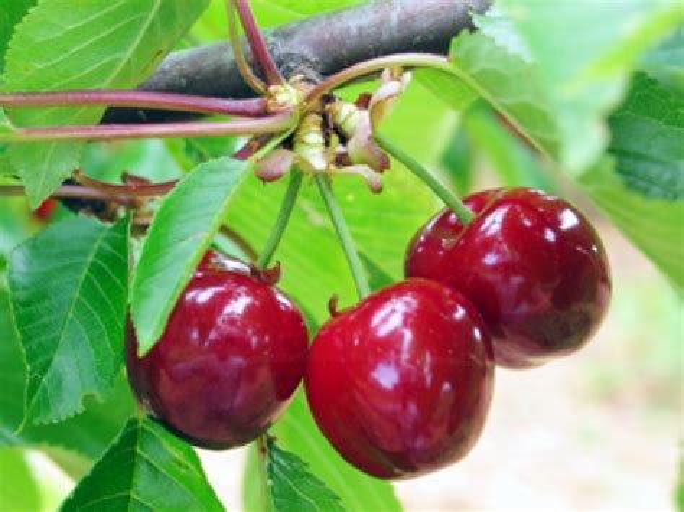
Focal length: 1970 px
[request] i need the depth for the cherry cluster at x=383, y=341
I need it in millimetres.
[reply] 237 millimetres, roughly.
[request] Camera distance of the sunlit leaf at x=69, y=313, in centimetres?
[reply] About 27.5 centimetres.
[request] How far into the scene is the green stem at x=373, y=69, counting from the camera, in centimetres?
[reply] I'd estimate 25.1 centimetres.
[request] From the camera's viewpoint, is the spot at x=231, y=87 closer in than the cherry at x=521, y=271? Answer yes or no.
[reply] no
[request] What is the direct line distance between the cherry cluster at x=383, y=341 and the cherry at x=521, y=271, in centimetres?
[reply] They're about 2.2 centimetres apart.
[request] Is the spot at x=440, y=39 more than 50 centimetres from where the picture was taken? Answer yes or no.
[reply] no
